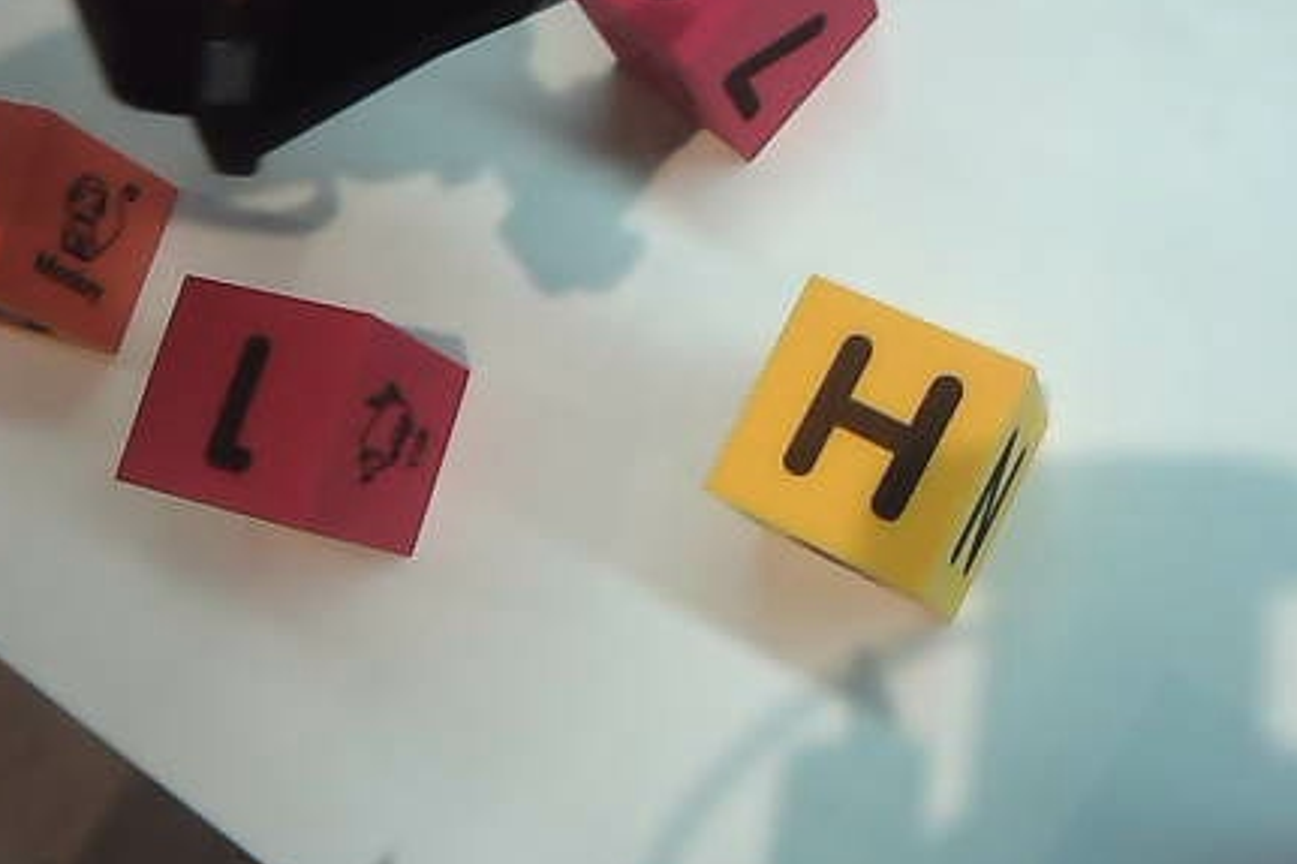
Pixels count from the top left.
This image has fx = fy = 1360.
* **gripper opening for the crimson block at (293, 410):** 49 mm.
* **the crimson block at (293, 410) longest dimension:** 69 mm.
